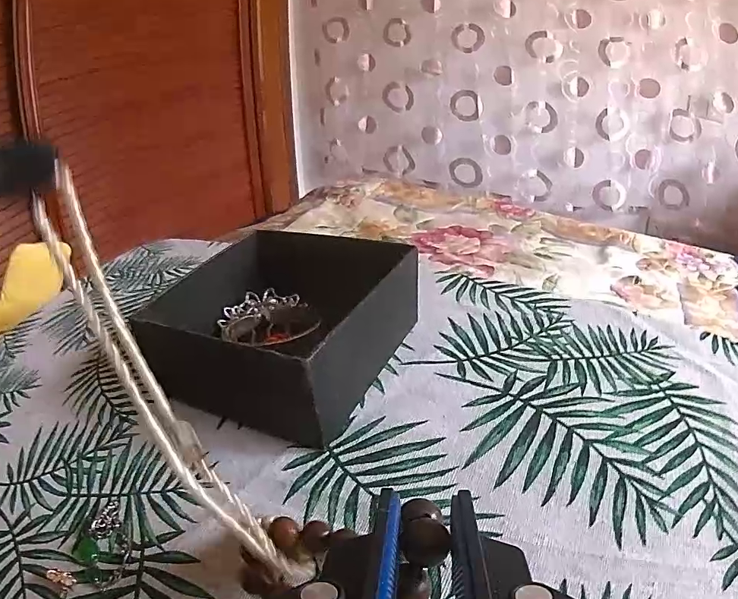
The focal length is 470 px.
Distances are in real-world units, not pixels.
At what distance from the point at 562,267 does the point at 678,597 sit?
989mm

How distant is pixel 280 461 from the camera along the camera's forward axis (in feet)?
0.707

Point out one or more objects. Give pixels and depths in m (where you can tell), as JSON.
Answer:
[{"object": "pale necklace", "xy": [123, 332]}, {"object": "brown wooden bead bracelet", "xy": [291, 538]}, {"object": "leaf-print cover", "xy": [579, 425], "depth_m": 0.219}]

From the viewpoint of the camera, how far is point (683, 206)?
1.646m

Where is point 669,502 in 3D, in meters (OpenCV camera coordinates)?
(0.137, 0.089, 0.167)

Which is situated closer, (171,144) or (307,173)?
(171,144)

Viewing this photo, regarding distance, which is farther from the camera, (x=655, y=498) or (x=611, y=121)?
(x=611, y=121)

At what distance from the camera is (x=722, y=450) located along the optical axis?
0.616 ft

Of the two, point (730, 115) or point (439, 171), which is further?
point (439, 171)

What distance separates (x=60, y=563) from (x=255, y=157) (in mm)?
1386

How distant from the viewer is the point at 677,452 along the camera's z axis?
0.633 feet

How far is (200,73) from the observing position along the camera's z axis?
44.15 inches

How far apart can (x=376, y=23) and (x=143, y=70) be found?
1338 mm

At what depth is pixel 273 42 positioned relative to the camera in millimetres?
1985

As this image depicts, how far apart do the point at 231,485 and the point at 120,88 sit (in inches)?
41.89

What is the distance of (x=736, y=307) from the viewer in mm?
856

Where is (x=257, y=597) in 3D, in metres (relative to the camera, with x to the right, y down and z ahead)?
(-0.048, 0.113, 0.152)

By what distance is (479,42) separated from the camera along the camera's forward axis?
177.9 centimetres
